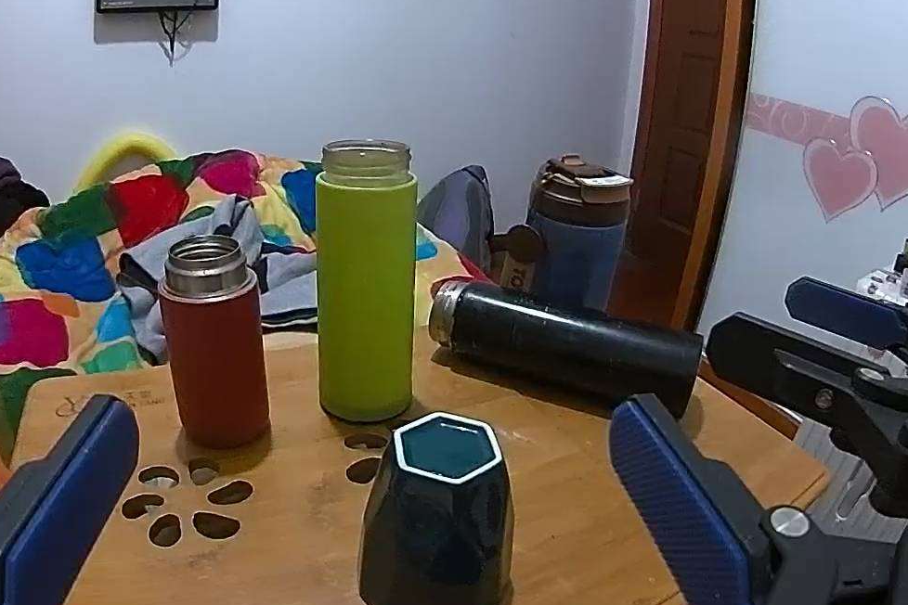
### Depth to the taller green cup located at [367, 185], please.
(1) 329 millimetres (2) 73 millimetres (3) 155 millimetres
(1)

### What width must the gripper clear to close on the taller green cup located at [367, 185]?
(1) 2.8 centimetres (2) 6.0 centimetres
(2)

